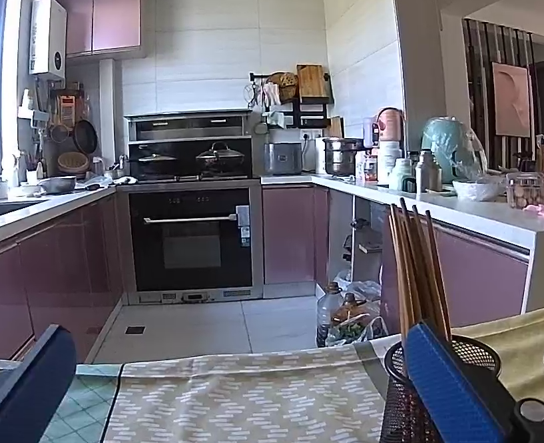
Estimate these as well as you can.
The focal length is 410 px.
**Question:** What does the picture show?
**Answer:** It shows a kitchen with purple cabinets, seen from a table where chopsticks stand in a black mesh holder.

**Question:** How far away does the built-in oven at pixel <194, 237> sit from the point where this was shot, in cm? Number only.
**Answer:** 249

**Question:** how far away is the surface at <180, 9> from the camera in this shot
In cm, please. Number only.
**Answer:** 276

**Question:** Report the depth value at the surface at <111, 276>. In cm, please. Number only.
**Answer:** 228

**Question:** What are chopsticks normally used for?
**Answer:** They are normally used for picking up food to eat.

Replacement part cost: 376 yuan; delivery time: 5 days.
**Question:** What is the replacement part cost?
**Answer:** The replacement part costs 376 yuan.

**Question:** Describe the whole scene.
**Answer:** A kitchen with glossy purple cabinets and pale counters surrounds a built-in stove and oven, with pans on top and utensils hanging on the walls. Bottles and plastic bags sit on the tiled floor by the right-hand cabinets. In the foreground, a patterned cloth covers a table, with chopsticks in a black mesh holder and blue gripper fingers at the edges.

